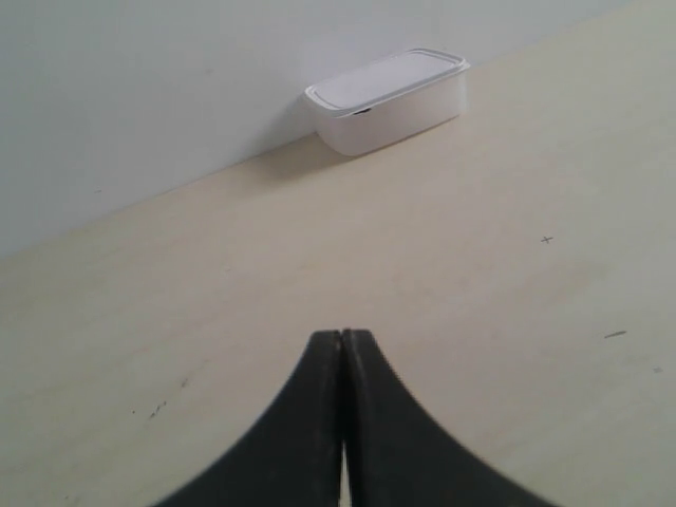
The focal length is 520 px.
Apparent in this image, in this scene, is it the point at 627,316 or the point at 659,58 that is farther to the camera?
the point at 659,58

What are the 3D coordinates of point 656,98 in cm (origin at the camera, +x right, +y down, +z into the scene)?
(34.1, -14.0, 56.0)

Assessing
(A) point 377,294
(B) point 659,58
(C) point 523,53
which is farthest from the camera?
(C) point 523,53

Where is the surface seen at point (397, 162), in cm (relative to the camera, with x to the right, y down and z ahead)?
(6.9, -7.6, 58.2)

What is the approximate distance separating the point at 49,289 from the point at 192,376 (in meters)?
0.245

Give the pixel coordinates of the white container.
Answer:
(389, 101)

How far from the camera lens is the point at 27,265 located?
1.930 ft

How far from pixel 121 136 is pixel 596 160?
0.509m

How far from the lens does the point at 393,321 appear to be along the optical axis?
378mm

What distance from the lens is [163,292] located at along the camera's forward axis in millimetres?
480

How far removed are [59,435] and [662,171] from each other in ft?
1.697

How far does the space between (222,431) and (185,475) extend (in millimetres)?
32

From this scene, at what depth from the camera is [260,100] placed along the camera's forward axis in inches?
25.90

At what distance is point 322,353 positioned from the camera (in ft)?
0.335

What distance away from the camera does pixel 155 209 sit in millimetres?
631

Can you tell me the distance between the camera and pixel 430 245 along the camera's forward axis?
0.443 metres

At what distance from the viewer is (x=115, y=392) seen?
0.386 m

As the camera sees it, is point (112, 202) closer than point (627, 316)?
No
